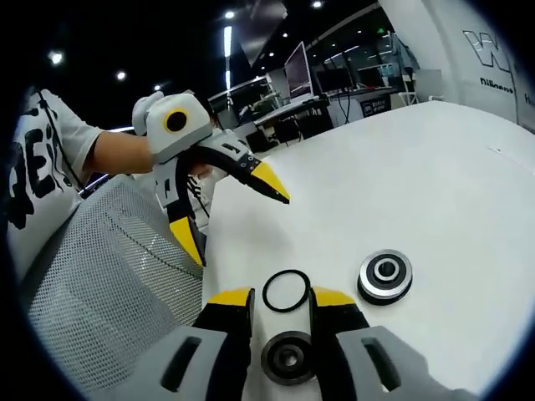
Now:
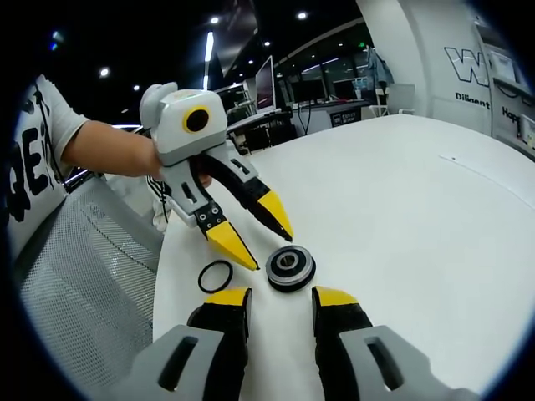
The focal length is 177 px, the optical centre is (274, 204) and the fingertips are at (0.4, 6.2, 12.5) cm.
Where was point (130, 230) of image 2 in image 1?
[159, 229]
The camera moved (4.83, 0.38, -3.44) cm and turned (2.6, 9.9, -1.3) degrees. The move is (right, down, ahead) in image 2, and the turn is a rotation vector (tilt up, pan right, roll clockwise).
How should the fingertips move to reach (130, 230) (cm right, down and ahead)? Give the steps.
Same point in image 1: (159, 229)
Lens distortion: too large to triangulate
Depth ≈ 22.3 cm
Right of the camera ≈ -24.3 cm
Down from the camera ≈ 4.4 cm
From the fingertips = (right, down, depth) − fingertips = (-24.3, 4.4, 22.3) − (0.4, 6.2, 12.5) = (-24.7, -1.8, 9.8) cm
Between the fingers? no
